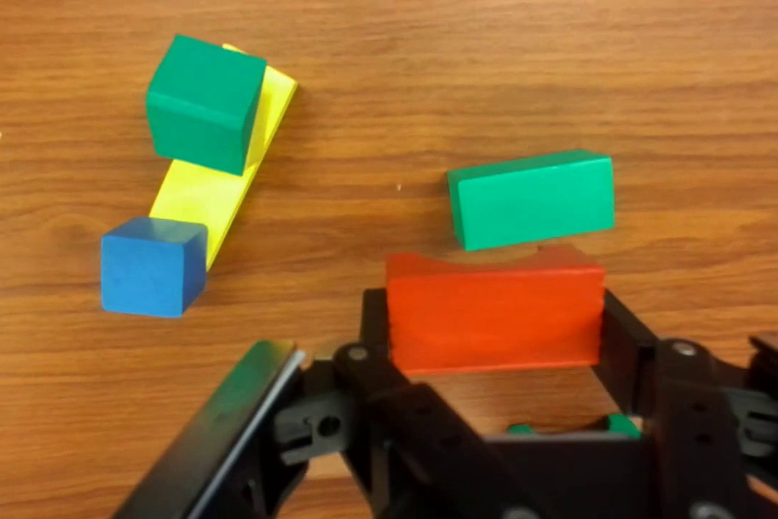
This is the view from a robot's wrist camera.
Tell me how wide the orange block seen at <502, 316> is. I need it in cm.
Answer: 3.1
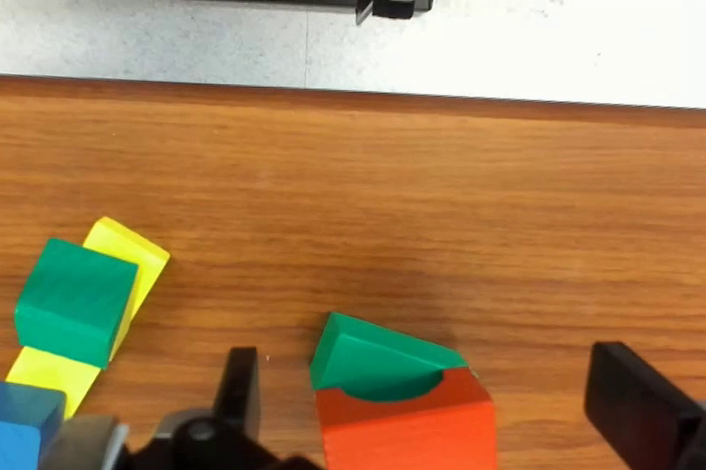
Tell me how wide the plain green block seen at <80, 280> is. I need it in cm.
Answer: 2.9
